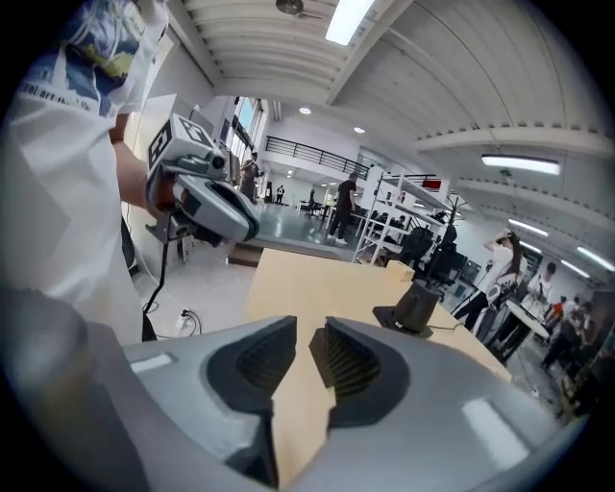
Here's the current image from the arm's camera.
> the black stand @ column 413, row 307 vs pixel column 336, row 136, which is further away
pixel column 336, row 136
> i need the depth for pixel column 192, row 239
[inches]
66.0 inches
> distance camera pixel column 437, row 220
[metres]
2.579 metres
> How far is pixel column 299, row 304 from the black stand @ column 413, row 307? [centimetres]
37.4 centimetres
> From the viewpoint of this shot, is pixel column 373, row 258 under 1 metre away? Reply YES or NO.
NO
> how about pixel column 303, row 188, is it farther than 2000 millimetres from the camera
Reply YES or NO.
YES
